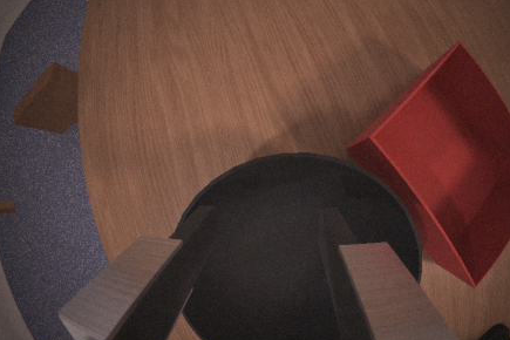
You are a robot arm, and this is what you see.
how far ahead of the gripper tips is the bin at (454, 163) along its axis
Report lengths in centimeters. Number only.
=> 8.6
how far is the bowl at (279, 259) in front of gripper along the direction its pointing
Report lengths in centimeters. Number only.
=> 7.1
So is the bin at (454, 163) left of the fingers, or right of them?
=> right
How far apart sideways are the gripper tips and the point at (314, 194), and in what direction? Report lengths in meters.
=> right: 0.038
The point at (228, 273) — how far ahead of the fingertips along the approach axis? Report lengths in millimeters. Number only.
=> 54
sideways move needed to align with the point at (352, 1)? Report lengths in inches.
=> right: 3.8
